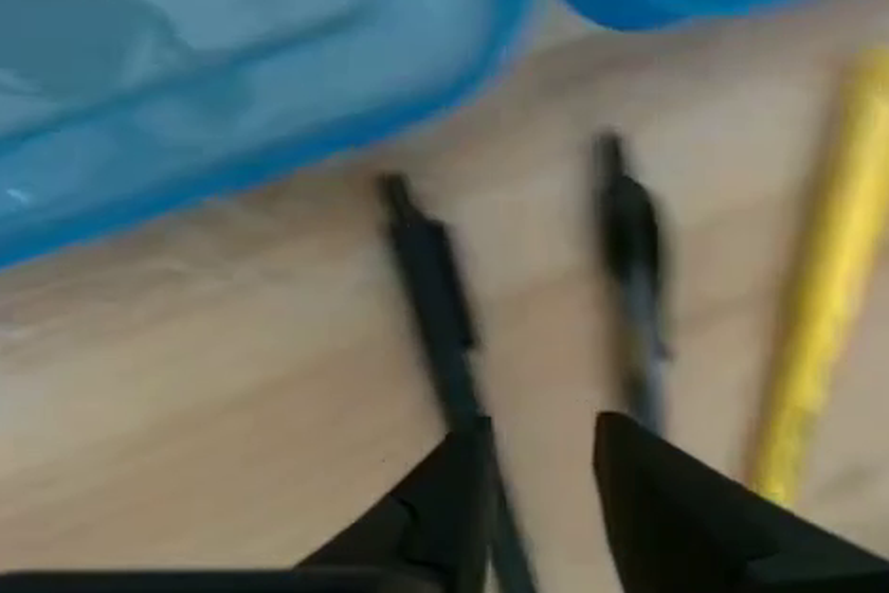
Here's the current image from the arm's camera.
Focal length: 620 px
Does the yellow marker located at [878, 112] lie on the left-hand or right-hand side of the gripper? Right.
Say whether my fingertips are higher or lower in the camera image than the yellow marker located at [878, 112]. Lower.
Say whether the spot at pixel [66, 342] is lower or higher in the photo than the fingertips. Higher.
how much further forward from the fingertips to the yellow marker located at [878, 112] 0.055 m.
